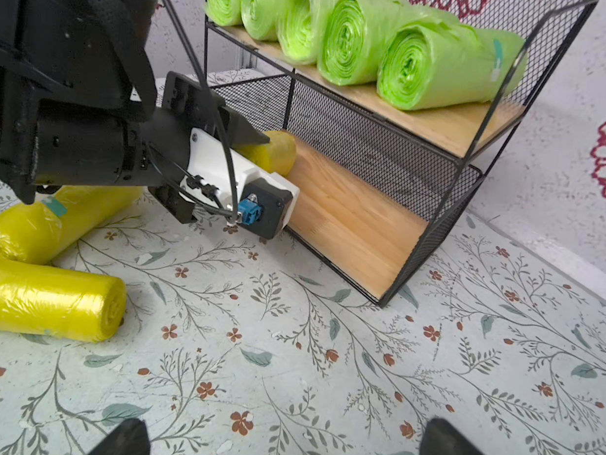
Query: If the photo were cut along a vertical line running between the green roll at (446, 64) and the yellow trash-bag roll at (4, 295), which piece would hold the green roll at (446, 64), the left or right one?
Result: right
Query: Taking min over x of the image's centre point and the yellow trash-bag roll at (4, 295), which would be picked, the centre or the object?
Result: the object
